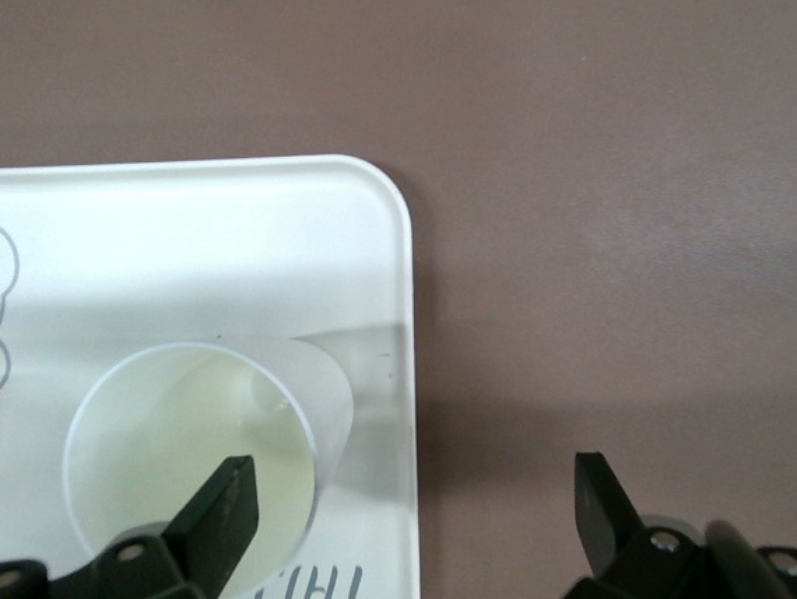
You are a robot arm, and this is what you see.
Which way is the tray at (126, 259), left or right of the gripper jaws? left
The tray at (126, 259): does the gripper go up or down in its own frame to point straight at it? up
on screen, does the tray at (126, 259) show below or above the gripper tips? above
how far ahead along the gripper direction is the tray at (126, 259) about 8.7 centimeters
